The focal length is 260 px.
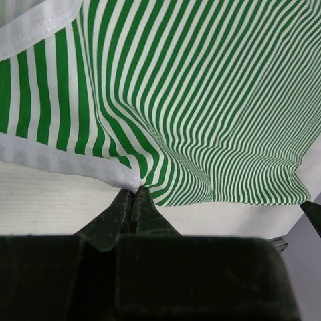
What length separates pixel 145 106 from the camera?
0.661ft

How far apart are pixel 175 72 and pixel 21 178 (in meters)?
0.135

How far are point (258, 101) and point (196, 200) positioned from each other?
0.128m

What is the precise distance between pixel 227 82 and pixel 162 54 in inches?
3.23

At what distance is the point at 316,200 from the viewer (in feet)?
2.352

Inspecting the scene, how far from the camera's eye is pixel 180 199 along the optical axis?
27.8 cm

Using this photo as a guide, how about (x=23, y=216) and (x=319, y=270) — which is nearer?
(x=23, y=216)

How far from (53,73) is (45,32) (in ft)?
0.071

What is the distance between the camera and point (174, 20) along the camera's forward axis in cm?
17.4

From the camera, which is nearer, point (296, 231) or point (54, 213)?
point (54, 213)

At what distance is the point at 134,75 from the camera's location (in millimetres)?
181

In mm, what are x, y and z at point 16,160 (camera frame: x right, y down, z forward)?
(-90, 0, 159)

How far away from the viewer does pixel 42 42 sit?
0.133 m

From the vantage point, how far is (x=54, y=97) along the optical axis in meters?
0.153

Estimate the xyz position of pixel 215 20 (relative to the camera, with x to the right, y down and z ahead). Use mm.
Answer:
(40, -102, 193)

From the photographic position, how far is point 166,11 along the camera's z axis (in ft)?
0.547

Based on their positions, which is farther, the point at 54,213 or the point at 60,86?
the point at 54,213
